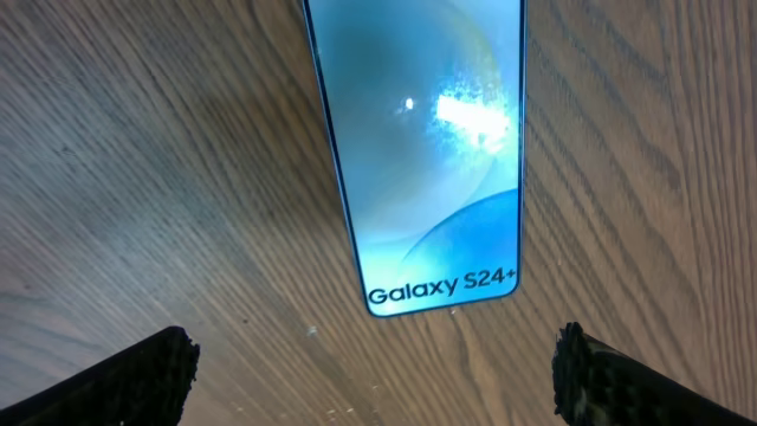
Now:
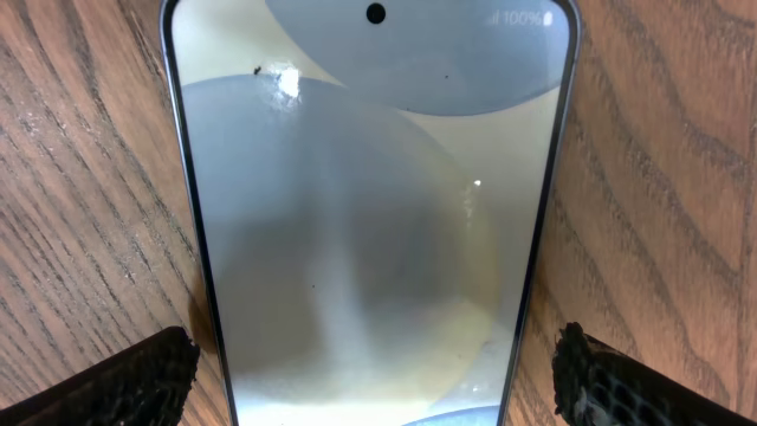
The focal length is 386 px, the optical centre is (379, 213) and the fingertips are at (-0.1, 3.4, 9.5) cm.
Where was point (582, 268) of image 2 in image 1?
[557, 85]
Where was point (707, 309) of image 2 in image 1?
[649, 105]
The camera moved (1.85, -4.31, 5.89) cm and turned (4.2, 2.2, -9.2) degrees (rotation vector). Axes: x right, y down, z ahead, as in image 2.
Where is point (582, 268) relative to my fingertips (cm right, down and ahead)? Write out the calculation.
Same point in image 1: (557, 85)
Lens distortion: small
Without the rotation = (557, 85) rotated by (-4.2, -2.2, 9.2) degrees = (552, 145)
Shift in y = 145 - 268 = -123 px
Pixels from centre = 145 - 213 = -68 px
Depth = (focal length * move down - pixels from centre * move ahead) / shift = (386 * (-4.31) - (-68) * 5.89) / (-123) = (-1663.66 - (-400.52)) / (-123) = -1263.14 / (-123) = 10.3 cm
Right of the camera = (x - centre x) * depth / focal length = (582 - 379) * 10.3 / 386 = 5.4 cm
Down from the camera = (y - centre y) * depth / focal length = (268 - 213) * 10.3 / 386 = 1.5 cm
Offset = (right, down, depth) - fingertips = (5.4, 1.5, 10.3) - (-0.1, 3.4, 9.5) = (5.5, -1.9, 0.8) cm
Between the fingers? no
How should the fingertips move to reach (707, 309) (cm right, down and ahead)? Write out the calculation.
Same point in image 1: (649, 105)
Lens distortion: small
Without the rotation = (649, 105) rotated by (-4.2, -2.2, 9.2) degrees = (635, 179)
Shift in y = 179 - 309 = -130 px
Pixels from centre = 179 - 213 = -34 px
Depth = (focal length * move down - pixels from centre * move ahead) / shift = (386 * (-4.31) - (-34) * 5.89) / (-130) = (-1663.66 - (-200.26)) / (-130) = -1463.4 / (-130) = 11.3 cm
Right of the camera ~ 9.8 cm
Down from the camera ~ 2.8 cm
Offset = (right, down, depth) - fingertips = (9.8, 2.8, 11.3) - (-0.1, 3.4, 9.5) = (9.9, -0.6, 1.8) cm
Between the fingers? no
